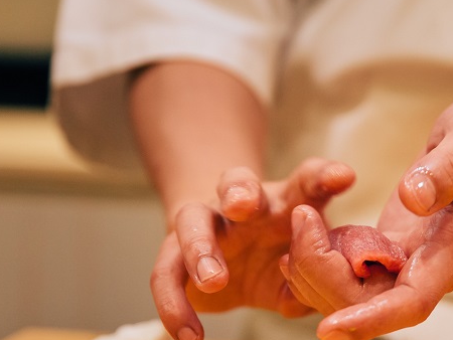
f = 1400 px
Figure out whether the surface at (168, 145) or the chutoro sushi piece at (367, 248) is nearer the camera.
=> The chutoro sushi piece at (367, 248) is the nearer one.
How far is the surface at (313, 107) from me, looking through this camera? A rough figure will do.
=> The camera is 113 centimetres from the surface at (313, 107).
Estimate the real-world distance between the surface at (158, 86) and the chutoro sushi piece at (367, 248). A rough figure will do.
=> Approximately 32 centimetres.
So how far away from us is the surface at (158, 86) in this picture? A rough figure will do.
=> About 104 centimetres from the camera.
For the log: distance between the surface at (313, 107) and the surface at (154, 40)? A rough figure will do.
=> Best guess: 15 centimetres.
